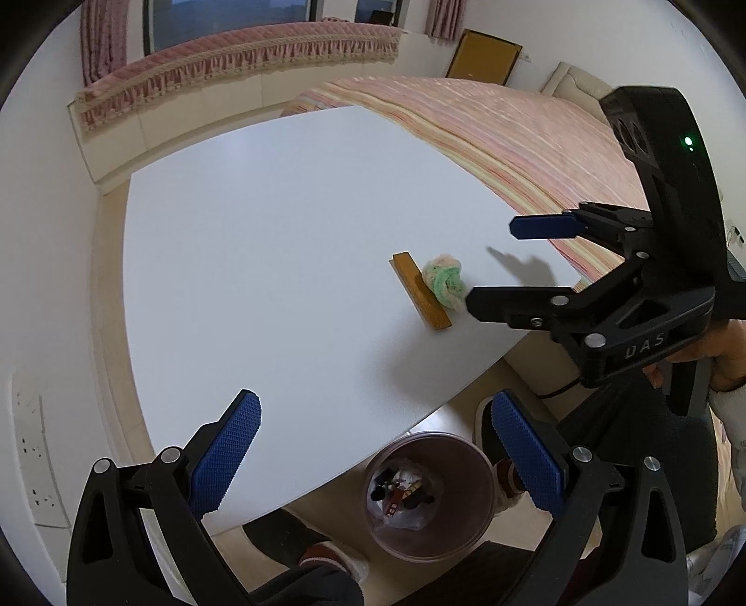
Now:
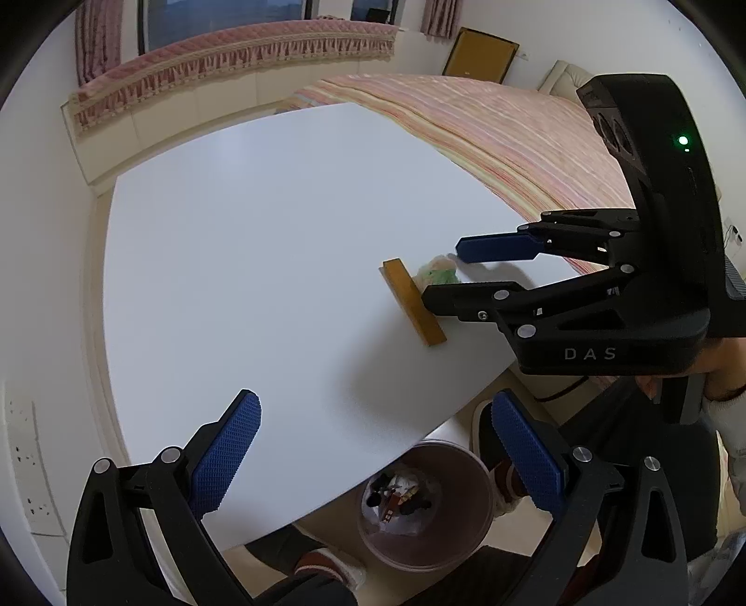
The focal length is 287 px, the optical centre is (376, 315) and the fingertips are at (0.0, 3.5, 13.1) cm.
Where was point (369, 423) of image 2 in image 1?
[375, 408]
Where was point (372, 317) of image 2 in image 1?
[382, 308]
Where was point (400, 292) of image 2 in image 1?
[409, 283]
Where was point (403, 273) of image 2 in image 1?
[412, 266]
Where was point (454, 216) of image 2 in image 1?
[458, 216]
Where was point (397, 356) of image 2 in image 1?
[405, 343]
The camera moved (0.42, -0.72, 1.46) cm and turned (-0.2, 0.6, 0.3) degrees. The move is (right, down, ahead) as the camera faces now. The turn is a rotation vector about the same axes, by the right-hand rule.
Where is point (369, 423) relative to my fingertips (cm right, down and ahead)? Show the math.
Match in image 1: (375, 408)
Lens distortion: too large to triangulate
Depth ≈ 12.7 cm
Right of the camera ≈ -0.4 cm
Down from the camera ≈ 5.0 cm
From the fingertips = (right, down, depth) - fingertips = (-0.4, 5.0, 12.7) - (0.0, 3.5, 13.1) = (-0.4, 1.5, -0.4) cm
Between the fingers? maybe
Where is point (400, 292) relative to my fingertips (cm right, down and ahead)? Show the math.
Match in image 1: (409, 283)
Lens distortion: small
Without the rotation = (409, 283) rotated by (0.2, -0.6, -0.3) degrees = (406, 282)
Parallax in y = 282 - 292 = -10 px
Pixels from centre = 282 - 315 = -33 px
Depth = (focal length × move down - pixels from centre × move ahead) / parallax = (287 × (-0.72) - (-33) × 1.46) / (-10) = (-206.64 - (-48.18)) / (-10) = -158.46 / (-10) = 15.8 cm
Right of the camera = (x - centre x) × depth / focal length = (400 - 376) × 15.8 / 287 = 1.3 cm
Down from the camera = (y - centre y) × depth / focal length = (292 - 315) × 15.8 / 287 = -1.3 cm
From the fingertips = (right, down, depth) - fingertips = (1.3, -1.3, 15.8) - (0.0, 3.5, 13.1) = (1.3, -4.8, 2.7) cm
Between the fingers? no
